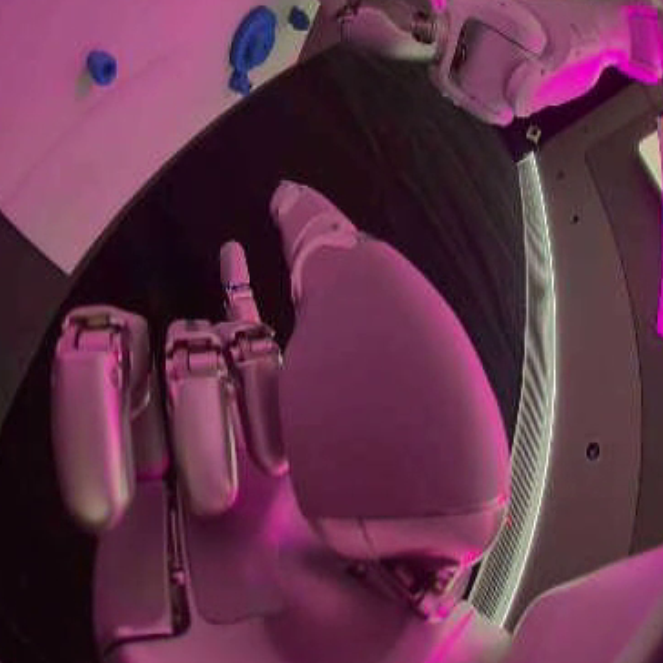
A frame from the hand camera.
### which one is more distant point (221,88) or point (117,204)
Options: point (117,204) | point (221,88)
point (221,88)

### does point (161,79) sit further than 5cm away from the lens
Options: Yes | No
Yes

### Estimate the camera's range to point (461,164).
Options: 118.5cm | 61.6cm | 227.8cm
118.5cm

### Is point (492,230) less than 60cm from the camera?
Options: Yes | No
No

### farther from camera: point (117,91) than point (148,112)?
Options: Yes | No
No

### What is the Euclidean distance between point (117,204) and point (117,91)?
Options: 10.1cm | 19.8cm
10.1cm

